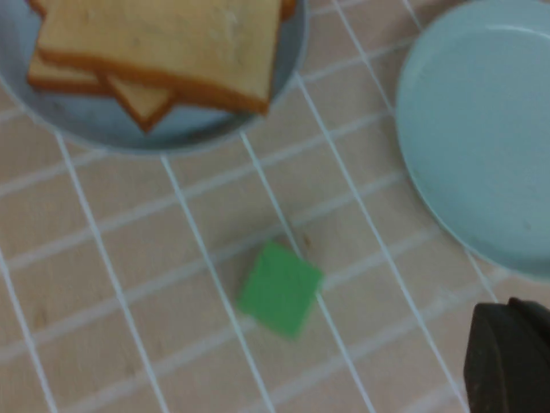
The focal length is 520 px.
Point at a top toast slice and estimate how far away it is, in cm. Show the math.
Location: (193, 46)
Opposite edges: (40, 32), (274, 56)
Size in pixels = sqrt((274 - 40)**2 + (56 - 32)**2) = 235 px
True size ~ 12.8 cm
Depth = focal length * true size / size in pixels = 520 * 12.8 / 235 = 28.3 cm
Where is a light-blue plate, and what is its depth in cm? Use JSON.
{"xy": [532, 125], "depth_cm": 36.5}
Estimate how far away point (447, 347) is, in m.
0.305
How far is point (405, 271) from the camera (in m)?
0.317
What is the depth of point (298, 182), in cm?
32.7
